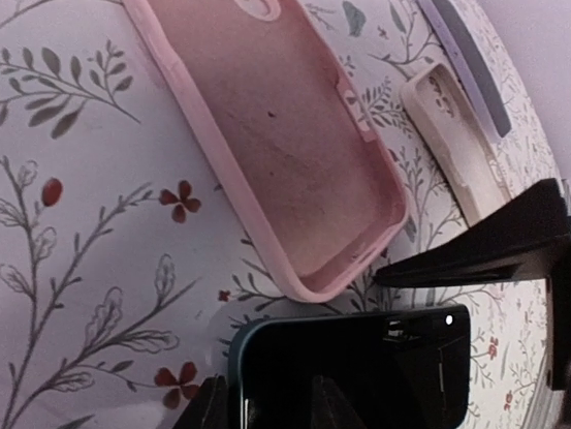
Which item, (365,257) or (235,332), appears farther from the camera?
(365,257)

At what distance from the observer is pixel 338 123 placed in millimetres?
146

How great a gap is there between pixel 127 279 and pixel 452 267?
10.5cm

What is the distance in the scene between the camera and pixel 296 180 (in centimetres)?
12.7

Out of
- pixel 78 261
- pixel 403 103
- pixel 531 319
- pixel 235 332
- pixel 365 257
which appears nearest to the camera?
pixel 78 261

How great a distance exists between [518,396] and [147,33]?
352mm

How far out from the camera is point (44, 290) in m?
0.075

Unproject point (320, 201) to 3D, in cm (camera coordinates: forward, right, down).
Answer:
(13.1, 1.3, -0.5)

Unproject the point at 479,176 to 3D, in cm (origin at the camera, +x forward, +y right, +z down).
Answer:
(22.8, 14.1, -2.7)

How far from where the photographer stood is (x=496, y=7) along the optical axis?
0.463 m

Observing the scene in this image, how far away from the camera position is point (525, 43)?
467 millimetres

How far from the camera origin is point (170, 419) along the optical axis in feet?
0.281

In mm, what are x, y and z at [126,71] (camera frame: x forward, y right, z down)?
(100, -51, -46)

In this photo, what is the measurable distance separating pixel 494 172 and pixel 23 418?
30.4 centimetres

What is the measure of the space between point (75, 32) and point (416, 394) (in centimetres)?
19.8

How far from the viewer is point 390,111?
18.2 cm

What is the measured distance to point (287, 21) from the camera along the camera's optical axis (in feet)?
0.467

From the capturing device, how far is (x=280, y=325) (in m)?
0.106

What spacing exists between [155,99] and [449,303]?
6.90 inches

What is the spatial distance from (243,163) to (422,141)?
0.128m

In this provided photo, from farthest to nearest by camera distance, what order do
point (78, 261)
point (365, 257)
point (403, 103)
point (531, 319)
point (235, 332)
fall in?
point (531, 319) > point (403, 103) > point (365, 257) > point (235, 332) > point (78, 261)

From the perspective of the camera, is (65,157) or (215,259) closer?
(65,157)

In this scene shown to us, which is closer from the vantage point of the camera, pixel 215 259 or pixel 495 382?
pixel 215 259
